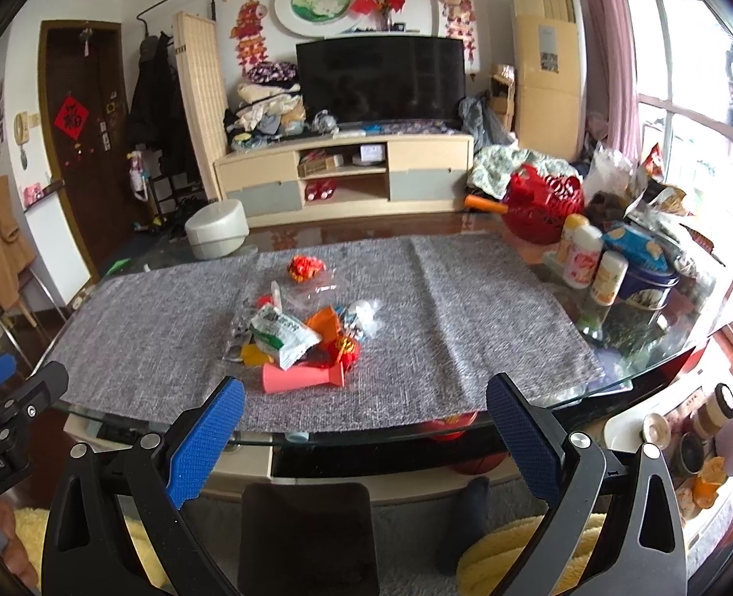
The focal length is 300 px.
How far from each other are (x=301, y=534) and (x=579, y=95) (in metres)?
2.230

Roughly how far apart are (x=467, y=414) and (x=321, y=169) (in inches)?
63.80

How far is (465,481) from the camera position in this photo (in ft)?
1.625

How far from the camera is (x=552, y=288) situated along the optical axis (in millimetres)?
437

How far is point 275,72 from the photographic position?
55.20 inches

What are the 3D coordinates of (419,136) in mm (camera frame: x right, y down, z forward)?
(284, -865, 1417)

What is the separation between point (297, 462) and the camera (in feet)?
1.358

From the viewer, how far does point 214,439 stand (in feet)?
0.265

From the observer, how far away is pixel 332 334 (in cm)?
34.6

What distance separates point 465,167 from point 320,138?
84.0 centimetres

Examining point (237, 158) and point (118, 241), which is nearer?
point (237, 158)

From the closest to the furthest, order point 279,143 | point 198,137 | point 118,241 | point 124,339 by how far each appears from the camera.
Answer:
point 124,339 → point 198,137 → point 279,143 → point 118,241

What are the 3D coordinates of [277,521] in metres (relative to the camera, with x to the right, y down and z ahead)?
(-0.125, 0.315, 0.320)

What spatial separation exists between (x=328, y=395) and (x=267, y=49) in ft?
7.234

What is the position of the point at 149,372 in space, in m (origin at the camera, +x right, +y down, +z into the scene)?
(-0.319, 0.110, 0.345)

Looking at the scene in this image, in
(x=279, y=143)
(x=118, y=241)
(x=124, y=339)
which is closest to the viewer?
(x=124, y=339)

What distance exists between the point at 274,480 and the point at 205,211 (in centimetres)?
144.8

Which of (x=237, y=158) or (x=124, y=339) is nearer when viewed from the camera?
(x=124, y=339)

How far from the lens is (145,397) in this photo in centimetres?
31.0

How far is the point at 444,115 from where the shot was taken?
1667mm

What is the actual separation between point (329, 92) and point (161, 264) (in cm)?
155.5

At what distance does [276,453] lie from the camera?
0.425 metres

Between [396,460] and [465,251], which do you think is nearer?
[396,460]
